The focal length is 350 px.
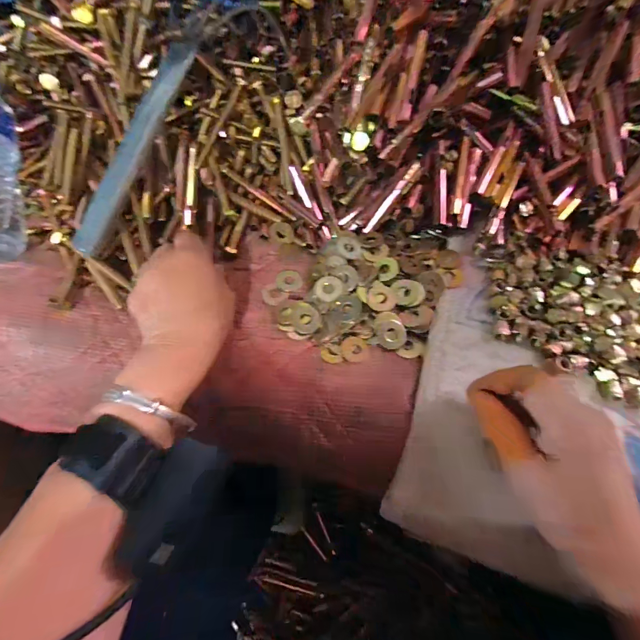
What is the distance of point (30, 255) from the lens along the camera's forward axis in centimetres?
34.9

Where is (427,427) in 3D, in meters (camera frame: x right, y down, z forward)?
(0.079, 0.079, 0.258)

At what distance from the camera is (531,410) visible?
214mm

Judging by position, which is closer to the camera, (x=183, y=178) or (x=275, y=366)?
(x=275, y=366)

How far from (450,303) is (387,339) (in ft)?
0.218

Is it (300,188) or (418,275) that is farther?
(300,188)

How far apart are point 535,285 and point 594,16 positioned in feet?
0.808

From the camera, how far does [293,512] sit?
60.0 cm

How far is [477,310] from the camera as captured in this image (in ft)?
0.993

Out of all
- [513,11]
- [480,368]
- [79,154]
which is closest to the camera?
[480,368]

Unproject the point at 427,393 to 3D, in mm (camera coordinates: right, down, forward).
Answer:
(82, 56, 269)

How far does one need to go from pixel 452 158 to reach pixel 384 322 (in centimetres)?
16.9

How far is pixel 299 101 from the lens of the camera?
1.225 feet

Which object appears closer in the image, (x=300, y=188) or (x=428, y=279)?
(x=428, y=279)

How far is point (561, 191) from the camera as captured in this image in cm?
33.0

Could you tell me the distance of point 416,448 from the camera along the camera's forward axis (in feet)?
0.851

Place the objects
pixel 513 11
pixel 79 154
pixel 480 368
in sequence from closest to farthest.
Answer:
pixel 480 368
pixel 513 11
pixel 79 154

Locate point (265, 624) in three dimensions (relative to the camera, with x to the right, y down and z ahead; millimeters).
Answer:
(-88, 489, 566)

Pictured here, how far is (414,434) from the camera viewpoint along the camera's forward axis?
0.263 m

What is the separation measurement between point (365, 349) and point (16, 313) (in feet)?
1.049

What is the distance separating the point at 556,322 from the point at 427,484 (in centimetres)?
16.3

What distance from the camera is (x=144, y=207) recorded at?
344 millimetres

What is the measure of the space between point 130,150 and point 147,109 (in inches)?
1.66
